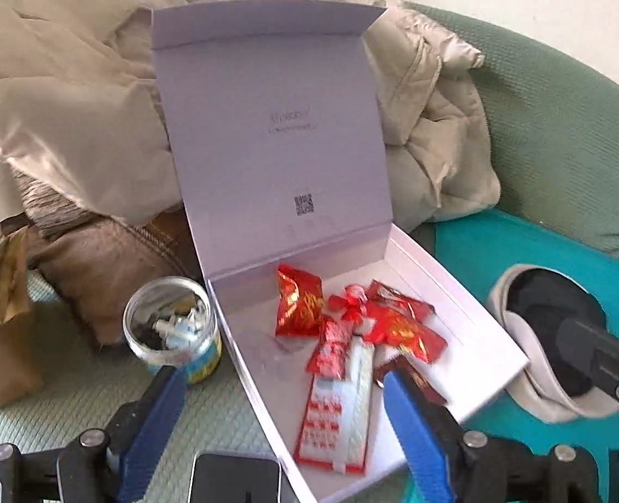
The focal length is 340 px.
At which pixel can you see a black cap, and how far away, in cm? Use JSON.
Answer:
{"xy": [549, 331], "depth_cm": 27.5}

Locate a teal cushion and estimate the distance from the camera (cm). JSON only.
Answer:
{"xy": [516, 254], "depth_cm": 45.1}

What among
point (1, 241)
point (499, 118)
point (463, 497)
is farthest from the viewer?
point (499, 118)

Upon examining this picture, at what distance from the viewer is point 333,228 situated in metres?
0.35

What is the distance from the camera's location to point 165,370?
0.10 metres

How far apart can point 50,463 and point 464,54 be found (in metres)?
0.56

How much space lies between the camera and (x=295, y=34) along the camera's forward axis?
0.29 m

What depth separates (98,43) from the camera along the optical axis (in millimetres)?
221

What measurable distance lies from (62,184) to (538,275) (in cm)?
50.3

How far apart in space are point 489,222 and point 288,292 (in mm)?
380

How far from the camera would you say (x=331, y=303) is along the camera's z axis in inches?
13.93

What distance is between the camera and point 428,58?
0.41m

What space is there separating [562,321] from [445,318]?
134 mm

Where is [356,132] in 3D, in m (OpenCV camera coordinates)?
(0.051, -0.127, 0.341)

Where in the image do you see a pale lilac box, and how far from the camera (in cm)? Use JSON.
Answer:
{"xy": [456, 331], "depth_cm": 32.8}

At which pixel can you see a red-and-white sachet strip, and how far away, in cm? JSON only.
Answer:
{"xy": [332, 419], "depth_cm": 25.2}

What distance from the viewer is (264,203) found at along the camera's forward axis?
31.3cm

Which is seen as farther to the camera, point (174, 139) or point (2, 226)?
point (2, 226)

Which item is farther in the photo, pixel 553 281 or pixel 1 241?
pixel 553 281

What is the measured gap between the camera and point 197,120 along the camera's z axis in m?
0.27

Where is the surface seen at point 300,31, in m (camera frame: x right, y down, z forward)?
(-0.004, -0.222, 0.288)
